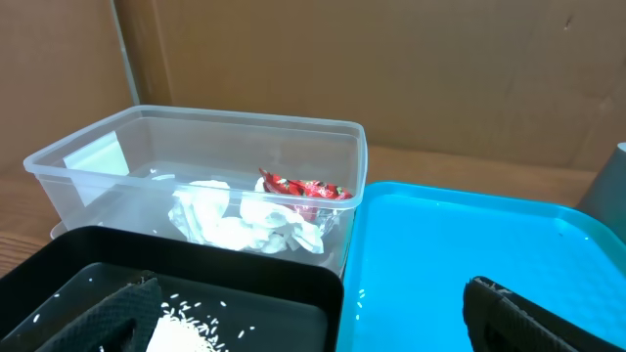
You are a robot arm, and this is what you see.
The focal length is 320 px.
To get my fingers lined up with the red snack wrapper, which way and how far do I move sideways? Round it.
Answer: Left by 4 cm
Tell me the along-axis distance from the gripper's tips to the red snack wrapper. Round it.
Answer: About 25 cm
